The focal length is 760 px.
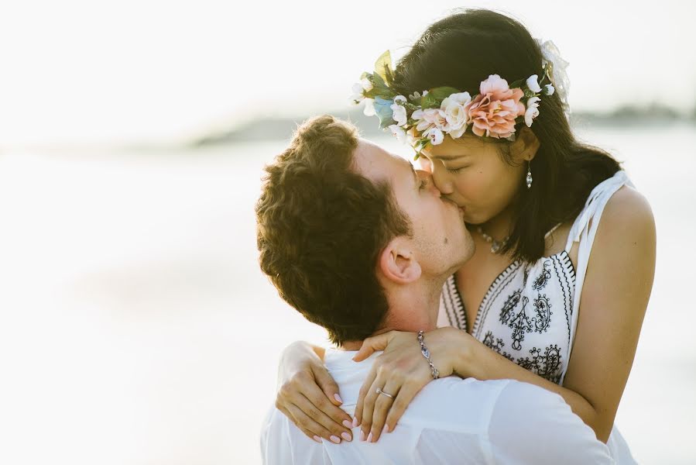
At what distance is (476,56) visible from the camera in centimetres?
279

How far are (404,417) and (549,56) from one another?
163 centimetres

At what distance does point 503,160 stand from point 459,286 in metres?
0.62

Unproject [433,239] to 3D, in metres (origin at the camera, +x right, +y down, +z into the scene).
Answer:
(0.29, 0.02, 2.54)

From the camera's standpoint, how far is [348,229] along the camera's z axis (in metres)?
2.32

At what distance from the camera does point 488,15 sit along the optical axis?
2887 mm

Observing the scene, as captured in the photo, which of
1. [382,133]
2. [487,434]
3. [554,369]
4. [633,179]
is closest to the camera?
[487,434]

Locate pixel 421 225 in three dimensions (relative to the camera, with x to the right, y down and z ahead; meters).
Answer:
(0.24, -0.02, 2.49)

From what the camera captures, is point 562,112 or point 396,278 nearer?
point 396,278

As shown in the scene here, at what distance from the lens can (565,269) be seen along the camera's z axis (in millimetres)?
2762

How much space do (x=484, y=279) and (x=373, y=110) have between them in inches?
32.8

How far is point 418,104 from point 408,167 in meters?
0.40

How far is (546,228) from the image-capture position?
2.91 m

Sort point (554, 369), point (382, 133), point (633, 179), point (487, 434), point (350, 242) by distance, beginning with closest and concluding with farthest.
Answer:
1. point (487, 434)
2. point (350, 242)
3. point (554, 369)
4. point (633, 179)
5. point (382, 133)

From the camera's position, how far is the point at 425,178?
269cm

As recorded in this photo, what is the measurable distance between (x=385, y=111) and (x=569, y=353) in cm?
114

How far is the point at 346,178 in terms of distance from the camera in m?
2.34

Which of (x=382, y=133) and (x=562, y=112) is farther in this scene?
(x=382, y=133)

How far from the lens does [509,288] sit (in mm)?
2982

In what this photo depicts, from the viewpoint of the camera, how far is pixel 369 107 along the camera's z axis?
119 inches

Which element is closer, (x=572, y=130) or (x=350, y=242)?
(x=350, y=242)

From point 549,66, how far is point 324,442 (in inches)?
67.1

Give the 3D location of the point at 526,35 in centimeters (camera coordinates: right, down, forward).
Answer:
(69, -76, 292)
